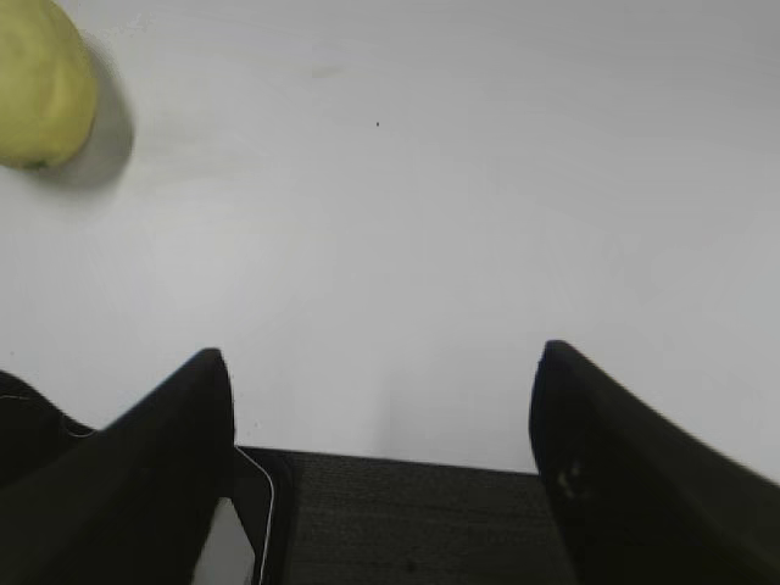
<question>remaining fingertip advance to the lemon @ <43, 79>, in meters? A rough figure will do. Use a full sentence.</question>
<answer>Looking down the gripper's axis, the fingertips are behind the lemon @ <43, 79> by 0.17m.</answer>
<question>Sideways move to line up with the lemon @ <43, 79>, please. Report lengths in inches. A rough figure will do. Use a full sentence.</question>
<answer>The lateral move that lines the hand up with the lemon @ <43, 79> is 6in to the left.</answer>
